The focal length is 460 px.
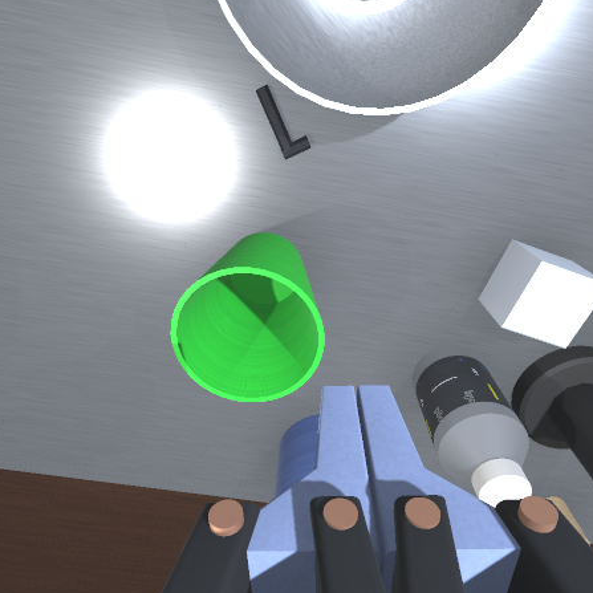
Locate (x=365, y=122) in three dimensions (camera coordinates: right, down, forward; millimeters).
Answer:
(44, -109, 294)

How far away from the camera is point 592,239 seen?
0.319m

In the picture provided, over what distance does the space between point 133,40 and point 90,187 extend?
0.312 feet

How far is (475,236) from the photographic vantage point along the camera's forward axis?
0.321 m

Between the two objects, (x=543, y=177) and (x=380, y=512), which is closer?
(x=380, y=512)

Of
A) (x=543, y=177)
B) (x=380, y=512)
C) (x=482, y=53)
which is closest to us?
(x=380, y=512)

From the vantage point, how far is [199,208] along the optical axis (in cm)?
31.8

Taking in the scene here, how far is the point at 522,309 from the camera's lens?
0.289m

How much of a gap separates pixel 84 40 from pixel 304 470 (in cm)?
31.4

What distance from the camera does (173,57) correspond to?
28.3cm

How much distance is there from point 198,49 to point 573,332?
0.963 feet

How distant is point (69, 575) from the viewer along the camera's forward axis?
5.355 ft

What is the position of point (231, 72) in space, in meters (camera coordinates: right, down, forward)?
(-0.039, -0.135, 0.285)

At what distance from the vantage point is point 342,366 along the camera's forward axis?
366 mm

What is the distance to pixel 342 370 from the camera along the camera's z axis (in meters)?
0.368

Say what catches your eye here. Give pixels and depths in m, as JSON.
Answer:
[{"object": "hex key", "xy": [279, 125], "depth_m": 0.289}, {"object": "cup", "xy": [250, 323], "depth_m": 0.317}, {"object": "bottle", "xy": [472, 423], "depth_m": 0.277}, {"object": "cube", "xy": [541, 295], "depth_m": 0.285}]

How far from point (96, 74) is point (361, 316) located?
23.6 cm
